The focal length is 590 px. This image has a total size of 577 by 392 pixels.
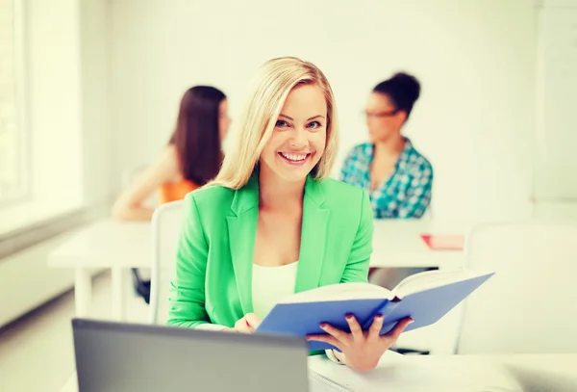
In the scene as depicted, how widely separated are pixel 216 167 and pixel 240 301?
1.35m

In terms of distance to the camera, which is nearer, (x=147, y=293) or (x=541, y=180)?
(x=147, y=293)

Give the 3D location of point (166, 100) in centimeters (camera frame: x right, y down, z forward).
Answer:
(-61, -48, 293)

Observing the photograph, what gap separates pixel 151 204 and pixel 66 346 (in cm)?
72

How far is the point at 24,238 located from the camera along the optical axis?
273cm

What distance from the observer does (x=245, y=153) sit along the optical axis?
1207mm

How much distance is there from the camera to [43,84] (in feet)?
9.61

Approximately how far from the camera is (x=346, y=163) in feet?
9.66

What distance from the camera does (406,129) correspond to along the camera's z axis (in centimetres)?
295

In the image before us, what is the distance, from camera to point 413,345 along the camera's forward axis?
8.89 ft

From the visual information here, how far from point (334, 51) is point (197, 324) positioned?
6.70 feet

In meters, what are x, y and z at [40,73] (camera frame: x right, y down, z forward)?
(-1.23, -0.61, 2.91)

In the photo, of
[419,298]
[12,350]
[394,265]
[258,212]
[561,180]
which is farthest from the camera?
[561,180]

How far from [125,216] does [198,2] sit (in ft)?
3.61

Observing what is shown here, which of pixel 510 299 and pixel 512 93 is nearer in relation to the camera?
pixel 510 299

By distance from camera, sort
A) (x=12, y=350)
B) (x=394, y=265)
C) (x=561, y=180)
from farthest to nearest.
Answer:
(x=561, y=180) → (x=12, y=350) → (x=394, y=265)

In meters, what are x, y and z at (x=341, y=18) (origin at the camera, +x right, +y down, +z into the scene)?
(0.26, -0.87, 2.87)

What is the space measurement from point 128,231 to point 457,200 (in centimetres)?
163

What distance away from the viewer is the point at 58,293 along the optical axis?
3.04 meters

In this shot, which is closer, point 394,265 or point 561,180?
point 394,265

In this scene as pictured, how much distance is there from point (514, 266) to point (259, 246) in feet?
2.06

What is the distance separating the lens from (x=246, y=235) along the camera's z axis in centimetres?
121

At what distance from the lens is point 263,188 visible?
1.28 m
